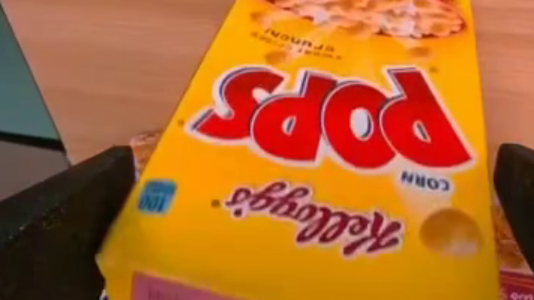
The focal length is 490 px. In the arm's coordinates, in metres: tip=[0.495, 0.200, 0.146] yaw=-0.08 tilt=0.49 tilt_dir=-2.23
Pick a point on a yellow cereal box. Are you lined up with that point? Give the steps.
Yellow cereal box: at (299, 249)
Spot straight below the gripper: (365, 47)
Error right in the image ≈ -0.001 m
Error up in the image ≈ 0.009 m (as if seen from straight overhead; perspective puts the point's pixel below the landing spot)
Image right, in the arm's axes = (cos(yaw), sin(yaw)) = (cos(-0.08), sin(-0.08)) = (0.997, -0.080)
Image up, in the arm's axes = (-sin(yaw), cos(yaw)) = (0.080, 0.997)
Move = error right · image right + error up · image up = -0.001 · (0.997, -0.080) + 0.009 · (0.080, 0.997) = (0.000, 0.009) m
New position = tip + move = (0.495, 0.200) + (0.000, 0.009) = (0.495, 0.209) m
Distance to move = √(0.000² + 0.009²) = 0.009 m
Lined up (within 0.02 m)? 0.009 < 0.02, so yes
